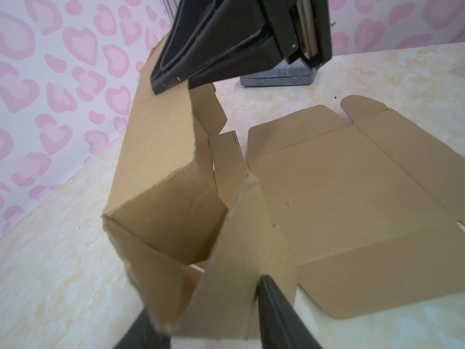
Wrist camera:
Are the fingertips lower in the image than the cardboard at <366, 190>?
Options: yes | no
yes

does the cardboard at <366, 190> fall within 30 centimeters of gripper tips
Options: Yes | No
Yes

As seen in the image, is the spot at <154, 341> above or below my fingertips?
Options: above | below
below

